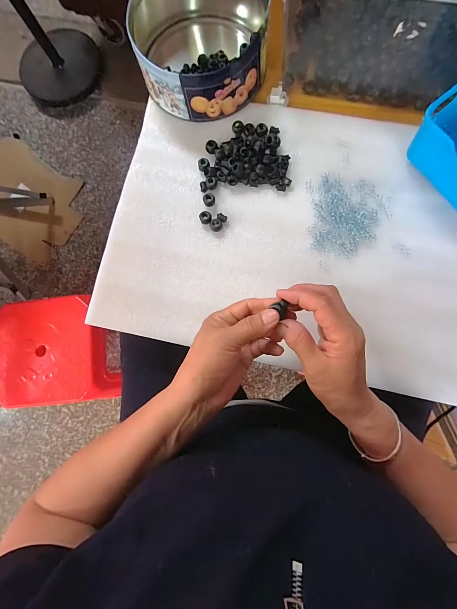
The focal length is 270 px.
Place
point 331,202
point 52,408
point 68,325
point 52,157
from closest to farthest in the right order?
point 331,202
point 68,325
point 52,408
point 52,157

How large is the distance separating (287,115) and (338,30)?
13.6 centimetres

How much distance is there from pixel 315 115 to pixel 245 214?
0.610ft

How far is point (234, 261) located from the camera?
38.6 centimetres

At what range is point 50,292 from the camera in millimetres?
967

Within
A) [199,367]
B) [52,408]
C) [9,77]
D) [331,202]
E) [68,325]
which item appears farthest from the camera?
[9,77]

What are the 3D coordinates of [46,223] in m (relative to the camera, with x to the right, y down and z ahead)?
(-0.666, -0.298, 0.999)

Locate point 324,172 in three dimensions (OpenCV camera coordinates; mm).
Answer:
(137, -188, 389)

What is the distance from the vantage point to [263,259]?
0.38 meters

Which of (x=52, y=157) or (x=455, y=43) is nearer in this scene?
(x=455, y=43)

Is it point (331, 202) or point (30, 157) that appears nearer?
point (331, 202)

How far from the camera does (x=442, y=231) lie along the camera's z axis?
0.37 m

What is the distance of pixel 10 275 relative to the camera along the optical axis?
35.99 inches

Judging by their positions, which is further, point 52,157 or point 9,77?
point 9,77

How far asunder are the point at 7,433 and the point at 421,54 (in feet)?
4.49

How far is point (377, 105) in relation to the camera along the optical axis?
39.7cm

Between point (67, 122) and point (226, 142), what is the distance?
1.00 m

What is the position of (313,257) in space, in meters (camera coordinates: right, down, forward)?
(0.117, -0.065, 0.375)

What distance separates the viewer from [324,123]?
402mm

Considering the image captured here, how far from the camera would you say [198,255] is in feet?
1.28

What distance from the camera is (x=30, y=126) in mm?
1064

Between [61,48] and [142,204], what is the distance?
106.6 centimetres

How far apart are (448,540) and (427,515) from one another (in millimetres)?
26
